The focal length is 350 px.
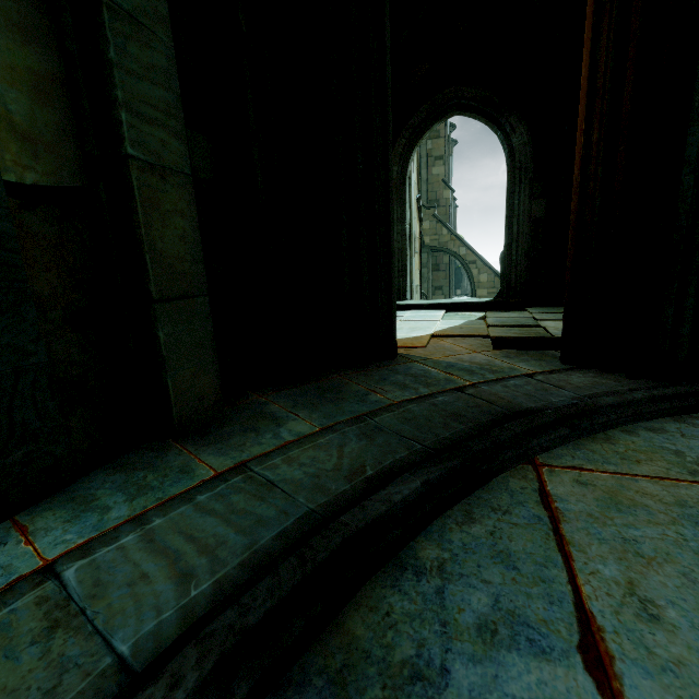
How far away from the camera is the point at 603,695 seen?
2.92 ft

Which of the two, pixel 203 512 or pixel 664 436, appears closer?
pixel 203 512

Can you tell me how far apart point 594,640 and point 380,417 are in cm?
158

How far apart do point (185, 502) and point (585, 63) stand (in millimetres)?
4404

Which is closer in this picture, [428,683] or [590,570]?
[428,683]

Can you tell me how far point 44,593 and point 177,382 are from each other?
4.14 ft

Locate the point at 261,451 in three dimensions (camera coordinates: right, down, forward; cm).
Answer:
(-53, 61, 209)

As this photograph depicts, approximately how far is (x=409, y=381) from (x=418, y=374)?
259 mm

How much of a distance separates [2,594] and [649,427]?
3321mm

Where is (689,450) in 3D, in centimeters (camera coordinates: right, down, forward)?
(192, 57, 197)

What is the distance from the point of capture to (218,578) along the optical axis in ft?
4.01

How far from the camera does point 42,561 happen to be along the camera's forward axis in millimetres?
1342

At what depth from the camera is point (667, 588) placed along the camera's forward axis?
3.83ft

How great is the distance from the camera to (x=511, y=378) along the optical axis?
316 centimetres

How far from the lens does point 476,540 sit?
4.64 feet

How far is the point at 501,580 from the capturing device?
123cm

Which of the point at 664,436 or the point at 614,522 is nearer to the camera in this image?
the point at 614,522

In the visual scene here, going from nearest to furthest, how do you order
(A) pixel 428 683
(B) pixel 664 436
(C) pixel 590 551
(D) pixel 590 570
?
(A) pixel 428 683 → (D) pixel 590 570 → (C) pixel 590 551 → (B) pixel 664 436

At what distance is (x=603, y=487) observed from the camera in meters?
1.69

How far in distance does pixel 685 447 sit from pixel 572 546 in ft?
4.13

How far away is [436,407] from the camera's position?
8.52ft

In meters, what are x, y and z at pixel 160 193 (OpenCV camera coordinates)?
(-1.16, -0.95, 2.14)

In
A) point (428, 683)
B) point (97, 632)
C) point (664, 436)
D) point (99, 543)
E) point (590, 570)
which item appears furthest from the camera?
point (664, 436)
